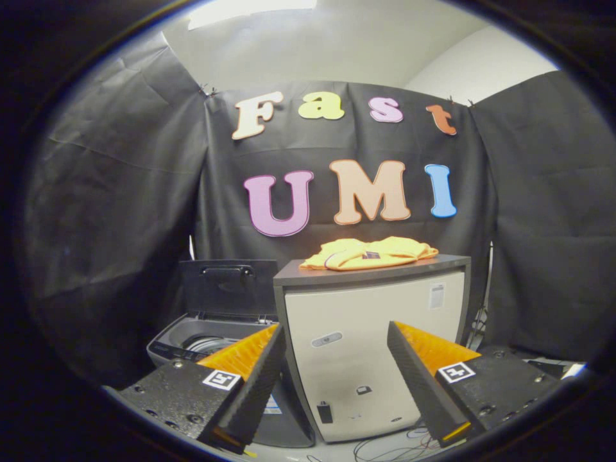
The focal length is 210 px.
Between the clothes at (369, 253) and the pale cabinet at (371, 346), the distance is 218 millimetres.
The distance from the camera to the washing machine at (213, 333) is 605 millimetres.
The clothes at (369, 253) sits 405 millimetres from the camera.
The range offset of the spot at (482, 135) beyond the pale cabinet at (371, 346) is 561 millimetres.
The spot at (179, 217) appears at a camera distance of 742 millimetres.
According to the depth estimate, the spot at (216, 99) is 881 millimetres from the camera.
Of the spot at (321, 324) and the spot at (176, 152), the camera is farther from the spot at (176, 152).
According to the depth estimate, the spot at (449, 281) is 330 millimetres from the camera.
